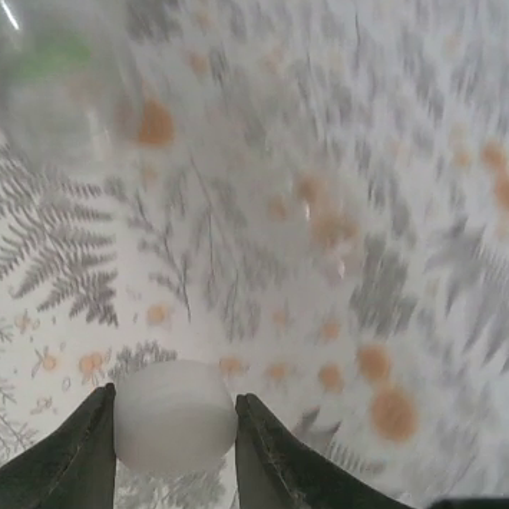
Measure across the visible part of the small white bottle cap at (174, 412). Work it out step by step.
True size ~ 3.1 cm
Opposite edges: (173, 360), (177, 476)
Size in the image = sqrt((177 - 173)**2 + (476 - 360)**2) = 116 px
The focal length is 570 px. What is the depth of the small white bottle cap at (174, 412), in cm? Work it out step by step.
Distance = focal length * true size / size in the image = 570 * 3.1 / 116 = 15.2 cm
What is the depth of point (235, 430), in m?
0.144
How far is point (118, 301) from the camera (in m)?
0.392
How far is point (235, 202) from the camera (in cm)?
43.7
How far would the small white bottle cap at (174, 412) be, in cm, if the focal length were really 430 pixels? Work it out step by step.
Distance = focal length * true size / size in the image = 430 * 3.1 / 116 = 11.5 cm
